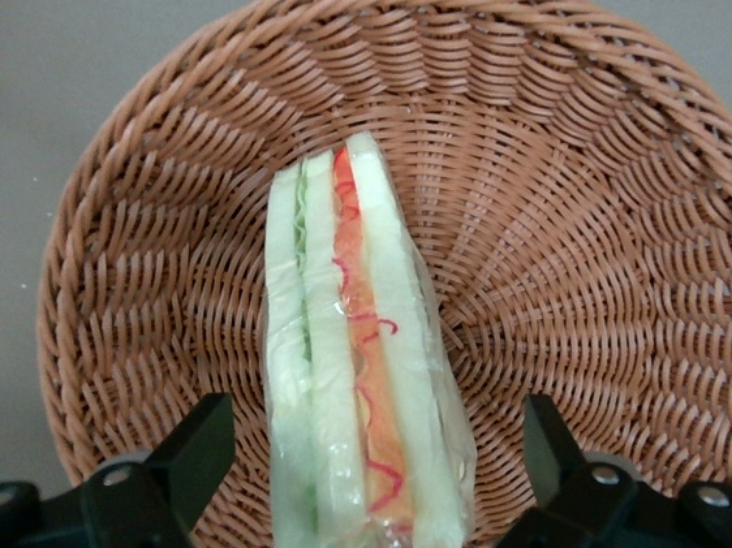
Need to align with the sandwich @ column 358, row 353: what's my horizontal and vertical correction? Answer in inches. left by 0.2 inches; up by 0.9 inches
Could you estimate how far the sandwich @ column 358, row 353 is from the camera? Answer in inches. ~5.8 inches
